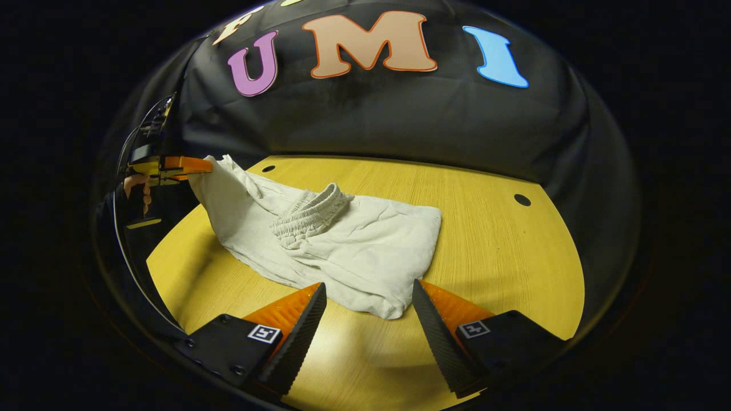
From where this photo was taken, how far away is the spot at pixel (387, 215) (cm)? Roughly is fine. 32 cm
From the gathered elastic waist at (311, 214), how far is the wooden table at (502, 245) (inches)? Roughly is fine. 14 in
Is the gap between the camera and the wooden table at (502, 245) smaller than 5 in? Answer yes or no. no
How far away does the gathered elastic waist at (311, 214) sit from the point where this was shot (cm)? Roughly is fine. 30 cm
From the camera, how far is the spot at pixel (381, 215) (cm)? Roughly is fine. 32 cm
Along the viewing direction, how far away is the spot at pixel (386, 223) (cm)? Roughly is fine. 31 cm
